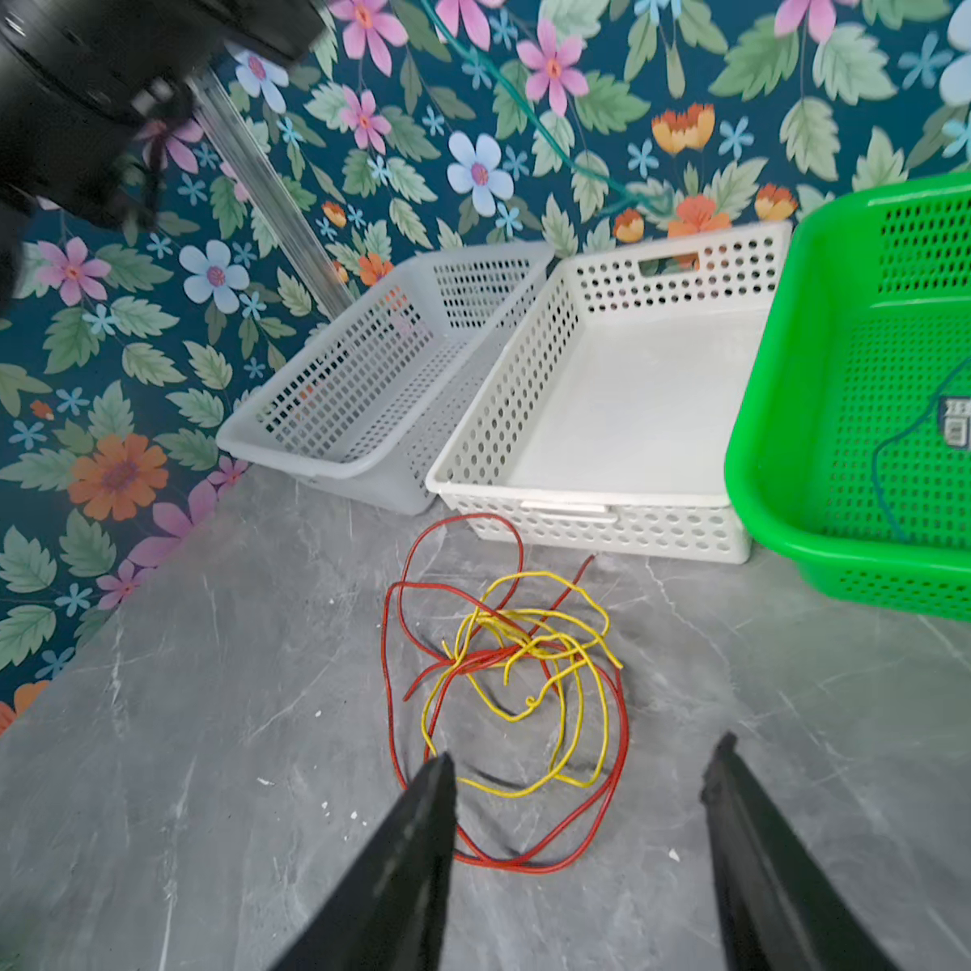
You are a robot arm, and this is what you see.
Looking at the image, how far left or right of the fingertips is the small label at x=964, y=413? Report lengths in inches. Tell me briefly.
Answer:
Estimate: 11.2 inches right.
Looking at the image, how far left or right of the fingertips is the white basket at x=592, y=436? Report lengths in inches. Tell me briefly.
Answer:
Estimate: 0.9 inches right.
After a 30 inches push forward along its pointing axis, is the end effector still shy of the small label at x=964, y=413? (Y/N)
Answer:
N
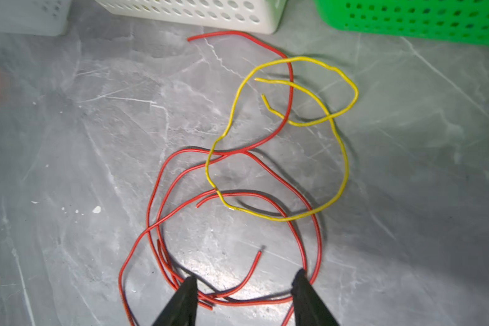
Looking at the image, how far left or right of the fingertips is the green basket at x=479, y=15? Report lengths in inches. Tell me briefly.
Answer:
Estimate: 5.3 inches right.
After a 10 inches push forward along its pointing axis, is the end effector still shy of the white basket at x=234, y=8? (Y/N)
Answer:
N
